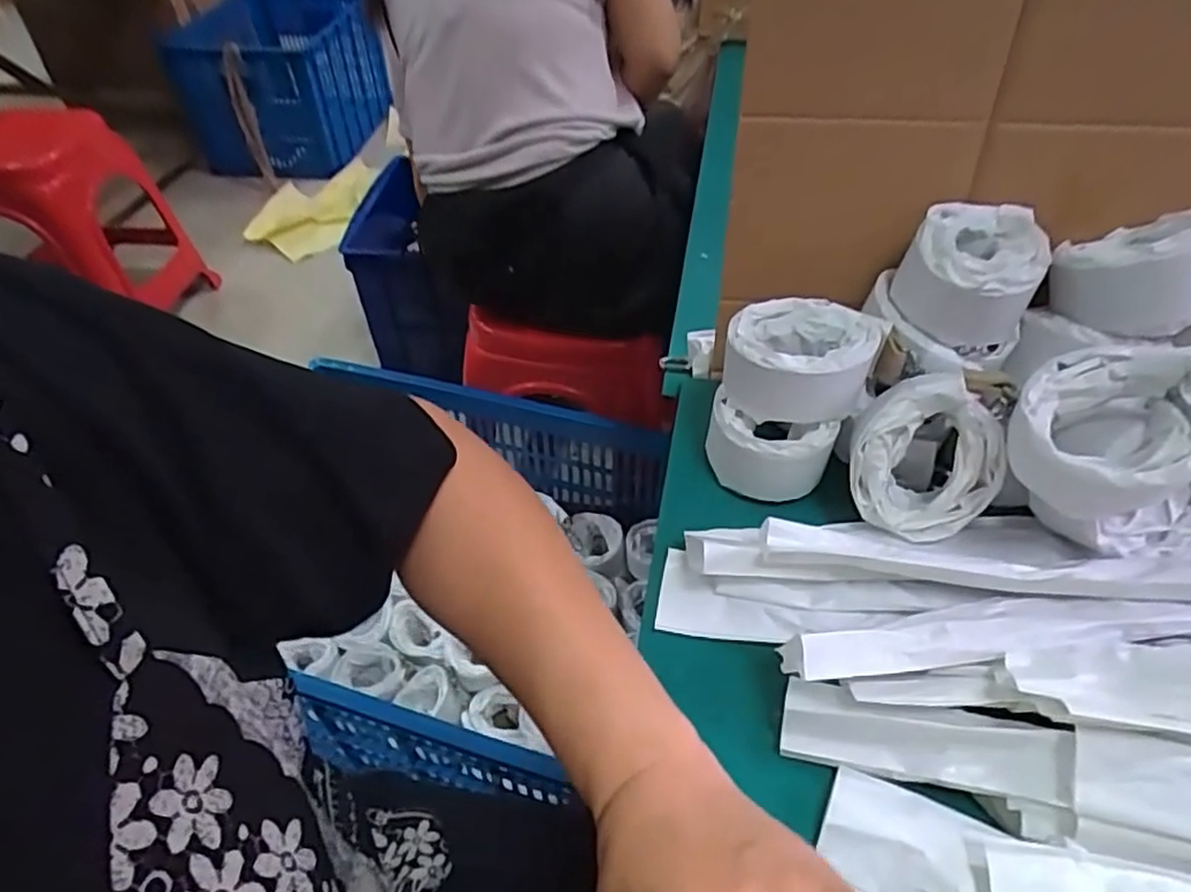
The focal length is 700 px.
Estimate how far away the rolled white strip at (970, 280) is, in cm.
45.9
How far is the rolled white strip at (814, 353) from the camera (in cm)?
47.9
